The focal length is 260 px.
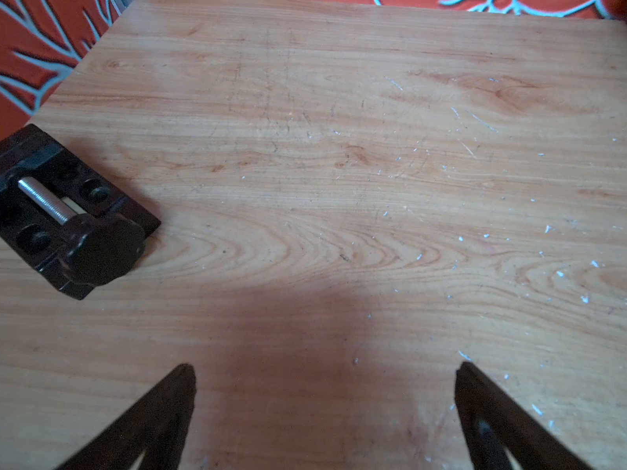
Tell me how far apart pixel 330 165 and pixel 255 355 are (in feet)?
0.45

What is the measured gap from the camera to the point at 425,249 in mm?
174

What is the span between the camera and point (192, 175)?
0.682ft

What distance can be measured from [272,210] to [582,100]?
30.6 centimetres

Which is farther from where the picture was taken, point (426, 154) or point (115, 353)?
point (426, 154)

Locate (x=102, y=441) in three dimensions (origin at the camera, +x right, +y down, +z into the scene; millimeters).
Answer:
(-50, 46, 66)

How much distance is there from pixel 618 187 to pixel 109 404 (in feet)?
1.19

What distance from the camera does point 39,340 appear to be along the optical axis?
0.16 metres

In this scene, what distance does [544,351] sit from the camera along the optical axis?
0.474 feet

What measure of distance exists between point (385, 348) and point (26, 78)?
1.337 ft

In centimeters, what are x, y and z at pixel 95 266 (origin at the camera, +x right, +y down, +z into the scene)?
(-11.8, 1.6, 14.9)

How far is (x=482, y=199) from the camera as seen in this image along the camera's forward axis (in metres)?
0.19

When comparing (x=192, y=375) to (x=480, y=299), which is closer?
(x=192, y=375)

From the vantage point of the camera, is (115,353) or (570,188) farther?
(570,188)

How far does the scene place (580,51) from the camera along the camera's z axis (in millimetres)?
271

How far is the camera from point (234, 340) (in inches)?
6.05

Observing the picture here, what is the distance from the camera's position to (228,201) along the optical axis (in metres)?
0.20
